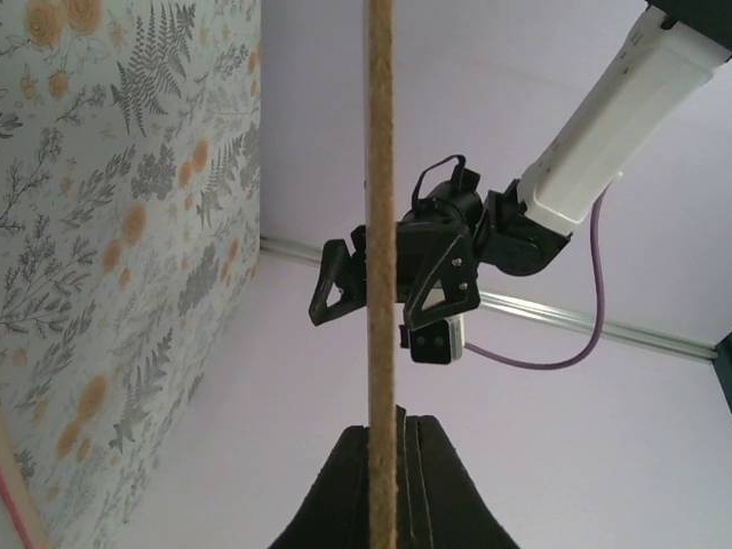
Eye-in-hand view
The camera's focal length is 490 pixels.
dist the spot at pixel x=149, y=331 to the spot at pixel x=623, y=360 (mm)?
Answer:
884 millimeters
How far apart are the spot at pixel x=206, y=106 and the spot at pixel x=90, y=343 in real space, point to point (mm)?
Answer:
289 millimeters
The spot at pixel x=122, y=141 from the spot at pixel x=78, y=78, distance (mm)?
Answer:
77 millimeters
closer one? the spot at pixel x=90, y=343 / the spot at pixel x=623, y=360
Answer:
the spot at pixel x=90, y=343
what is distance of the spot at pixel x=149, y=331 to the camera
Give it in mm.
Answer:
561 millimeters
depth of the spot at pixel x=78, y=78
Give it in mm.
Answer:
349 millimeters
